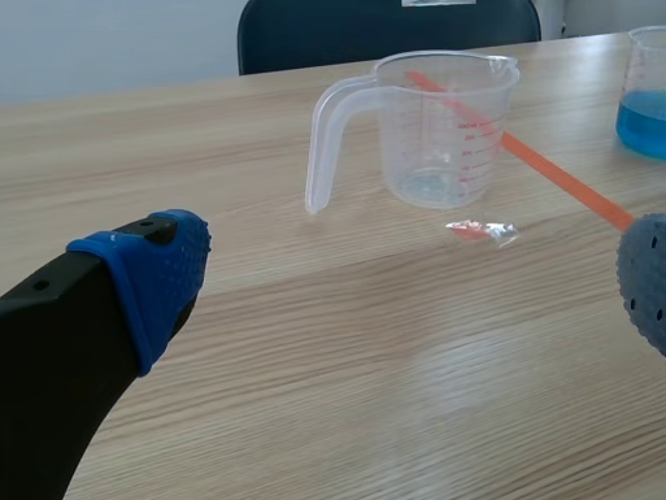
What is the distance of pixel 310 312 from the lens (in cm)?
27.3

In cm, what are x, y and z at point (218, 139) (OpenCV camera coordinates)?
(-10.2, -10.0, 46.5)

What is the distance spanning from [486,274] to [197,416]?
169 mm

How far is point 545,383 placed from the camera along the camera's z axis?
0.732 ft

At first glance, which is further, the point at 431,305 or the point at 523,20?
the point at 523,20

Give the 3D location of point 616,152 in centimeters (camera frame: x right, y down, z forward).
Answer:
(23.5, -8.1, 40.7)

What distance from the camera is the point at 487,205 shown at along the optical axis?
34.8 cm

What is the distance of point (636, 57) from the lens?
0.383 metres

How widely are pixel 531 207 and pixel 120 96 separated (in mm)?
463

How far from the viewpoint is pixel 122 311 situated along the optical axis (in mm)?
88

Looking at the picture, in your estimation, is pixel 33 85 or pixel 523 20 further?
pixel 33 85

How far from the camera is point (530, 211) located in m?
0.340

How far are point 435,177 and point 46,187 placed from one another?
0.299 meters

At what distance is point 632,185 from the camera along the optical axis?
14.22 inches

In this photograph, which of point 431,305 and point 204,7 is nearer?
point 431,305

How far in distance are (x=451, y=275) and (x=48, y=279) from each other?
0.238 metres

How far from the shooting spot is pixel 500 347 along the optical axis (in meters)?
0.243

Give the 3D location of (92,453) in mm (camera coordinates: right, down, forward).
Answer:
(-97, 82, 212)

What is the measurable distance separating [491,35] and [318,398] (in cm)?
65.7

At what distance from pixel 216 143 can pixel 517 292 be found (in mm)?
301

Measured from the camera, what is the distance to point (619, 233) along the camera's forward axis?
31.2cm

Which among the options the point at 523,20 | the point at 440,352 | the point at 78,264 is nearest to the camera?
the point at 78,264

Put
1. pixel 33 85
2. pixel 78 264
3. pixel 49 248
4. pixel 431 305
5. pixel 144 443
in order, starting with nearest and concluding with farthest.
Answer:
pixel 78 264 < pixel 144 443 < pixel 431 305 < pixel 49 248 < pixel 33 85
